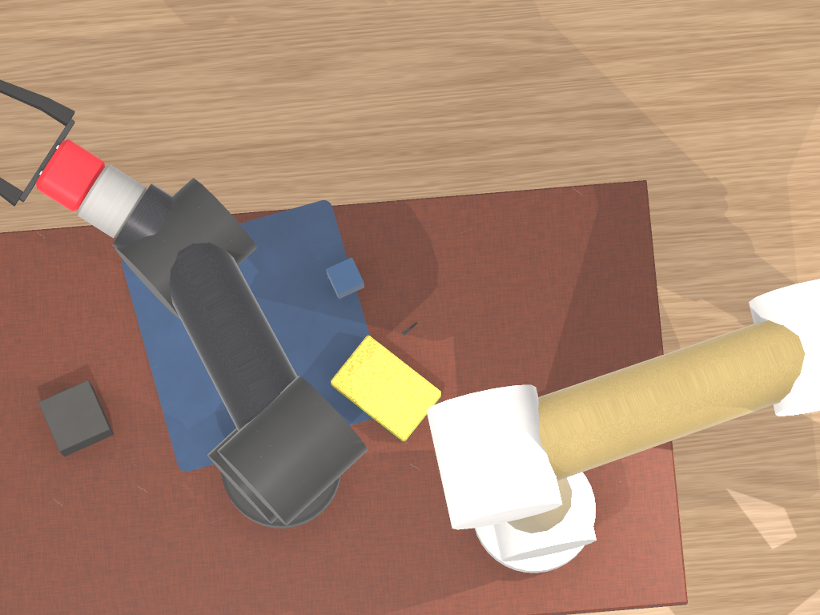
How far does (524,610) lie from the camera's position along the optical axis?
3.64 metres

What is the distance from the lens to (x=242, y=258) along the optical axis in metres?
3.44

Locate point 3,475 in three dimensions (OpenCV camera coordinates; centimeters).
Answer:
(-47.6, 19.7, 366.8)

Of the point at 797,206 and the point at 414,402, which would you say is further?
the point at 797,206

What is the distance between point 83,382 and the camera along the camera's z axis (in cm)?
363.5

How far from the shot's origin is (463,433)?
3.00 m

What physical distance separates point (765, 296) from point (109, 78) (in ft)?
4.92

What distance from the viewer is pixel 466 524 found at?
301.7cm

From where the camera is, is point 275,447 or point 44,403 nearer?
point 275,447

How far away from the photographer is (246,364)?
3276 mm

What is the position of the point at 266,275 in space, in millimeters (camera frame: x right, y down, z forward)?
(-170, -38, 3707)

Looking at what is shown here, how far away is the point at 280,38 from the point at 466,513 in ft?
5.05

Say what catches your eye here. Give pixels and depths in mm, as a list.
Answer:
- cube [345, 278]: 3672 mm
- box [75, 418]: 3627 mm

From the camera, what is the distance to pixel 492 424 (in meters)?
2.99

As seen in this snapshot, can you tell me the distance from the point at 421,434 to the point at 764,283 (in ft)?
2.76

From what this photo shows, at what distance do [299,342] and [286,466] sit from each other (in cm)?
51.6

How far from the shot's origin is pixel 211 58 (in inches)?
173.13

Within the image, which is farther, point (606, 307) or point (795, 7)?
point (795, 7)
